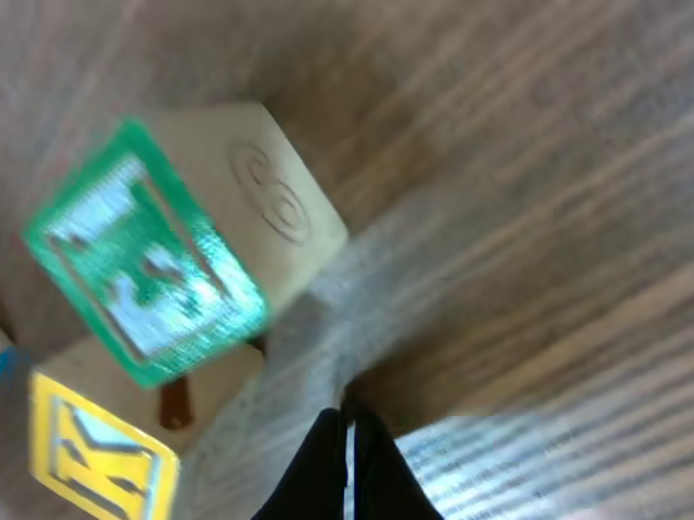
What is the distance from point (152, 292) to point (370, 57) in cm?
4.7

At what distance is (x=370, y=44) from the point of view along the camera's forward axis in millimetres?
71

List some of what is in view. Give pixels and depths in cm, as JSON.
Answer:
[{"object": "yellow cube", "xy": [94, 442], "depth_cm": 7.9}, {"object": "green cube", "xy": [159, 275], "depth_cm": 6.0}]

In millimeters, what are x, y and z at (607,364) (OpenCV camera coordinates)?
(43, 17, 76)

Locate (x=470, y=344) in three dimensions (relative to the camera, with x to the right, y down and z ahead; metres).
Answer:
(0.022, 0.015, 0.083)

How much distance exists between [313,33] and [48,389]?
0.072m

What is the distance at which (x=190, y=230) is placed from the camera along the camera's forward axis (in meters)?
0.056

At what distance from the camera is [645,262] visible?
6.9cm

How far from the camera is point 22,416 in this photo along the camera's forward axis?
0.460 ft

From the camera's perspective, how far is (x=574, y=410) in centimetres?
8.1

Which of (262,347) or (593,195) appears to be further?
(262,347)

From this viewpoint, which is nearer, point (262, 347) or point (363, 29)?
point (363, 29)

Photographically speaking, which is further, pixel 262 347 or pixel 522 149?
pixel 262 347

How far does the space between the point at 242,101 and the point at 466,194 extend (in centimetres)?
4.1

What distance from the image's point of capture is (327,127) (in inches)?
3.06

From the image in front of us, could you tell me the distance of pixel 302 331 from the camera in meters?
0.094

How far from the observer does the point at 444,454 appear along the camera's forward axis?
0.093m
